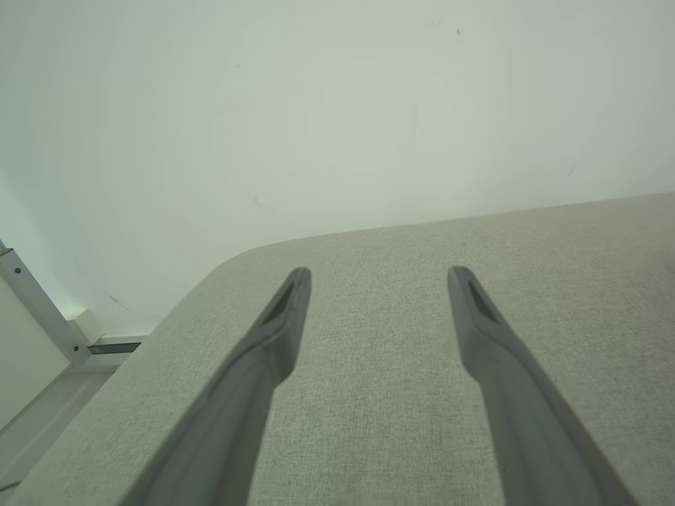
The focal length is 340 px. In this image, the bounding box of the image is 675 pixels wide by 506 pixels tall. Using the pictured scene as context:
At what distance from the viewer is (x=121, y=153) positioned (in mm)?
726

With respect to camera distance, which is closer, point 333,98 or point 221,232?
point 333,98

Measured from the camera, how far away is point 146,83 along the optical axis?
656 millimetres

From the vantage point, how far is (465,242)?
390 mm

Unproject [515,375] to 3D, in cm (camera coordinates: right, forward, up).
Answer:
(4.0, 7.2, -2.8)

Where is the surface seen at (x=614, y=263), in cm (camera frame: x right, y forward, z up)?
(25.5, 28.6, -0.9)

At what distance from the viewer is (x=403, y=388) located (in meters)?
0.235

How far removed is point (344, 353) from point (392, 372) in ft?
0.151

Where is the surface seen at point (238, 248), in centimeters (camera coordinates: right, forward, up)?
(-21.3, 76.8, 1.0)

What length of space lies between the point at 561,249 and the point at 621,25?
420 millimetres

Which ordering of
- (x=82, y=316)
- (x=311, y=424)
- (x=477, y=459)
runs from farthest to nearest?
(x=82, y=316) > (x=311, y=424) > (x=477, y=459)

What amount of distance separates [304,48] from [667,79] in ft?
1.928

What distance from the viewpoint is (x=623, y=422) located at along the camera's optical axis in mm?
174

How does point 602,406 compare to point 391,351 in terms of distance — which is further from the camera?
point 391,351

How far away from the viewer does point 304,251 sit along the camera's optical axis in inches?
19.36

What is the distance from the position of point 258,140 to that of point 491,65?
1.384ft

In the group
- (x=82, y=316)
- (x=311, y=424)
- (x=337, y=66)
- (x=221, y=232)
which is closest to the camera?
(x=311, y=424)

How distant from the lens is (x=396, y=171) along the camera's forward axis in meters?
0.633

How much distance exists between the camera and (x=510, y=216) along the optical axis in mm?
432

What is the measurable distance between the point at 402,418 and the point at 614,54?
0.631 meters

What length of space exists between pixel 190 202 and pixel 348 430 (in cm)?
64.6

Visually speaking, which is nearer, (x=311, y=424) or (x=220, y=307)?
(x=311, y=424)

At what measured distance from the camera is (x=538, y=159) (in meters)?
0.573
